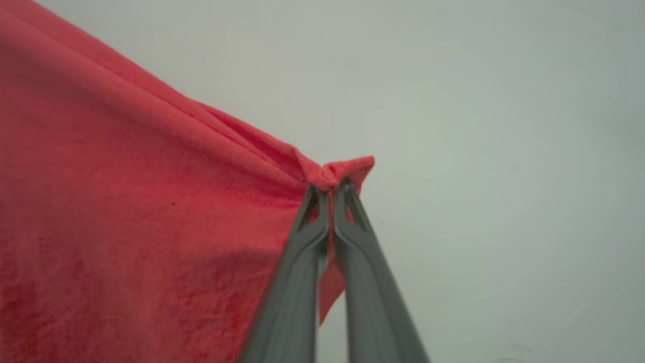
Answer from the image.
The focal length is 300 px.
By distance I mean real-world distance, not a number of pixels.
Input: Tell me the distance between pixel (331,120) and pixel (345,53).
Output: 9.4cm
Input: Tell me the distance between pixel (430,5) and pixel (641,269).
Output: 41.5cm
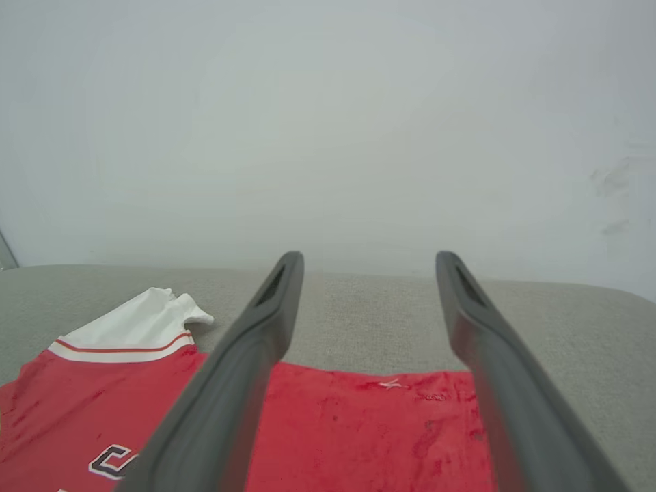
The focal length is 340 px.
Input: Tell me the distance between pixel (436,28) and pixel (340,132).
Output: 21.6cm
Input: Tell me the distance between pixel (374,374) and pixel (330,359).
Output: 4.7cm
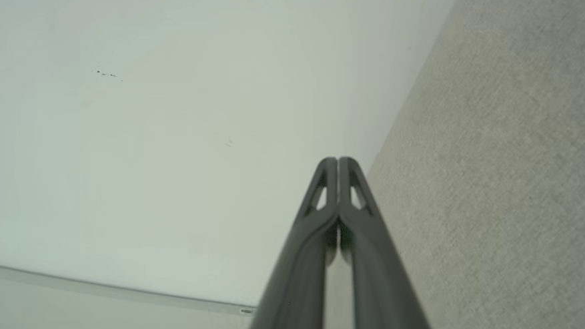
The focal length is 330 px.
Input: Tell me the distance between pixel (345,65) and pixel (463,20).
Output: 31.2cm
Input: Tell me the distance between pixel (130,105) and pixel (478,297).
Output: 63.2cm
